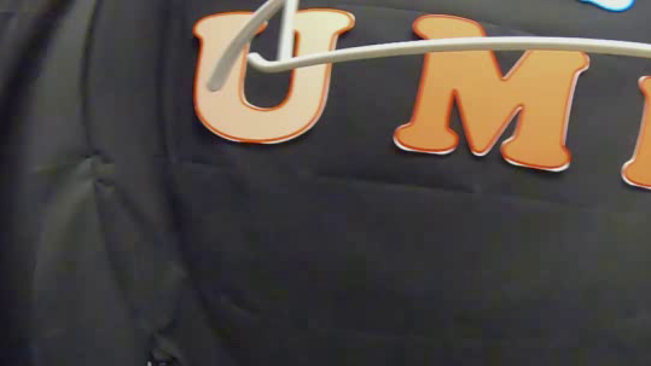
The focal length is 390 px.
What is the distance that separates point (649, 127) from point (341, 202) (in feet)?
2.23

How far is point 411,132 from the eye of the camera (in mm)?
716

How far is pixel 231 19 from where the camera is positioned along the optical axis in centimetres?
70.3

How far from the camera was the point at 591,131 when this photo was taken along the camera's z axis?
0.64 meters

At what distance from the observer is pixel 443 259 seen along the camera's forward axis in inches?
29.48

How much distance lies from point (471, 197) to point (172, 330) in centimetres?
82.3

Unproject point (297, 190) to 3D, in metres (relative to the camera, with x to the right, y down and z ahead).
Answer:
(-0.056, 0.015, 0.777)

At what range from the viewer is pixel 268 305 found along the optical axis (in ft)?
2.78

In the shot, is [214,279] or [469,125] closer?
[469,125]

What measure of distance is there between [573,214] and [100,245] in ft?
3.28

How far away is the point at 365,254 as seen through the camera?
30.68 inches

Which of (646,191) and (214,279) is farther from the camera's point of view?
(214,279)

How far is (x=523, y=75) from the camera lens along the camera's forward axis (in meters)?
0.65

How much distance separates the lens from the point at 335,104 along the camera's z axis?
2.385ft

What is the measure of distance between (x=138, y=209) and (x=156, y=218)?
54mm

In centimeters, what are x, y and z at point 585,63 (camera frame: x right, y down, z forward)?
(48.9, -30.2, 61.5)

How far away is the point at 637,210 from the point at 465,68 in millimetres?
510

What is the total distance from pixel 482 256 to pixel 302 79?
545mm

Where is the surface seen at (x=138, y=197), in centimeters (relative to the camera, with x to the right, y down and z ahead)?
(-41.8, 1.7, 78.7)

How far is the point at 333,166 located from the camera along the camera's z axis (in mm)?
755
